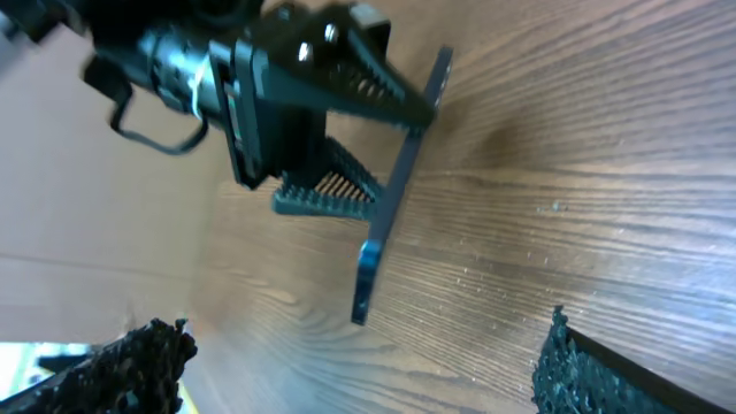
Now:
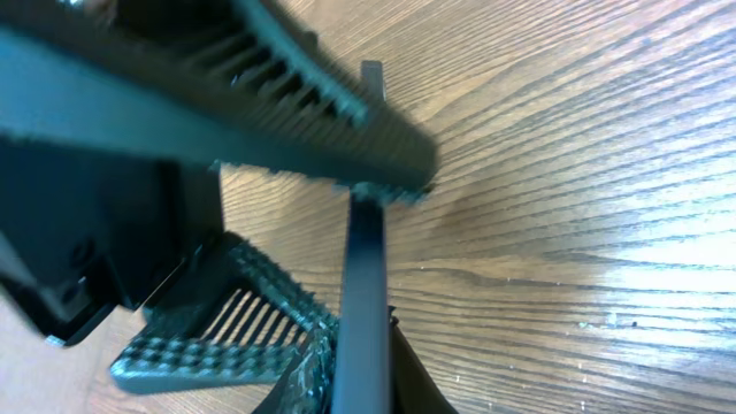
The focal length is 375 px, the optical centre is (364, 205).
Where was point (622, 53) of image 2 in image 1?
[604, 27]
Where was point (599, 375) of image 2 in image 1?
[541, 237]
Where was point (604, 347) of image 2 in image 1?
[547, 222]
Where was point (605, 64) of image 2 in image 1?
[591, 35]
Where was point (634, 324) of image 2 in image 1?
[566, 209]
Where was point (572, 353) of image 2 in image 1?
[529, 226]
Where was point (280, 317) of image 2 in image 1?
[355, 188]
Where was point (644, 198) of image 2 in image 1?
[591, 132]
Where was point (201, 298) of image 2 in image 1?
[315, 169]
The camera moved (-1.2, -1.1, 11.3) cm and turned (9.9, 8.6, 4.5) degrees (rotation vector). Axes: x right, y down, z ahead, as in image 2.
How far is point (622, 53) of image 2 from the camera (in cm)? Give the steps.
Same point in image 1: (604, 27)
Lens distortion: small
Corrected for the turn = (604, 27) rotated by (-9.9, -8.6, -4.5) degrees = (509, 97)
Parallax in x = 509 - 622 = -113 px
Pixels from centre = 509 - 364 = 145 px
Depth = (focal length * move right - pixels from centre * move ahead) / parallax = (375 * (-1.2) - 145 * 11.3) / (-113) = (-450 - 1638.5) / (-113) = -2088.5 / (-113) = 18.5 cm
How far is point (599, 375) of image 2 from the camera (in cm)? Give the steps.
Same point in image 1: (541, 237)
Lens distortion: small
Corrected for the turn = (541, 237) rotated by (-9.9, -8.6, -4.5) degrees = (484, 289)
Parallax in x = 484 - 599 = -115 px
Pixels from centre = 484 - 364 = 120 px
Depth = (focal length * move right - pixels from centre * move ahead) / parallax = (375 * (-1.2) - 120 * 11.3) / (-115) = (-450 - 1356) / (-115) = -1806 / (-115) = 15.7 cm
